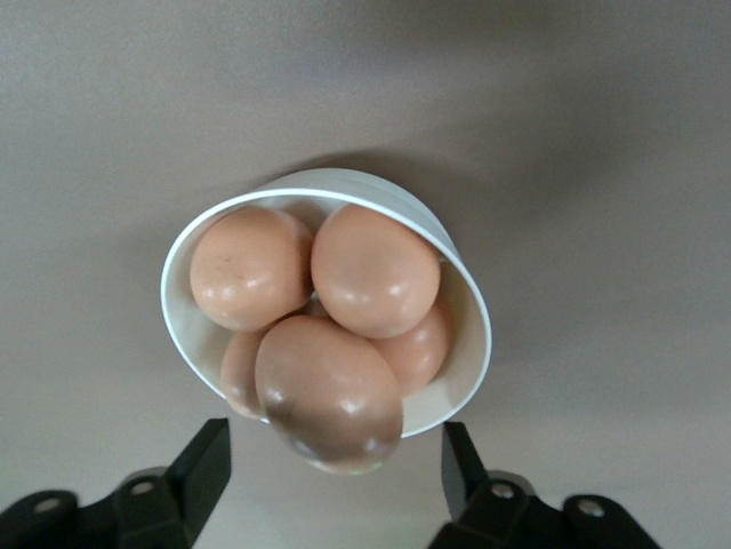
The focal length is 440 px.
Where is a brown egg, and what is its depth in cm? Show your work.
Pixel: (326, 386)
Endpoints: (273, 327), (385, 458)
Apparent size = √((385 - 273)² + (458 - 327)²) = 172 px
Real size ≈ 5.7 cm
Distance = focal length · real size / apparent size = 440 · 5.7 / 172 = 14.6 cm
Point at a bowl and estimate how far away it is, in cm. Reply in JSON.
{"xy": [201, 337], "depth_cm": 18.0}
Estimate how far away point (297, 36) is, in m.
0.14
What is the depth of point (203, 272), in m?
0.14
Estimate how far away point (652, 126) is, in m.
0.14
